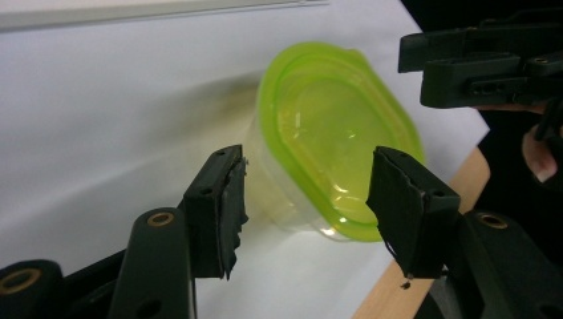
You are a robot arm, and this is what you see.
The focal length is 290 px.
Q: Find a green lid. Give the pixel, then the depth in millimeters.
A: <335, 133>, 140 mm
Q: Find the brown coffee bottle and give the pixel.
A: I don't see a brown coffee bottle.
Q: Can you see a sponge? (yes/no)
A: No.
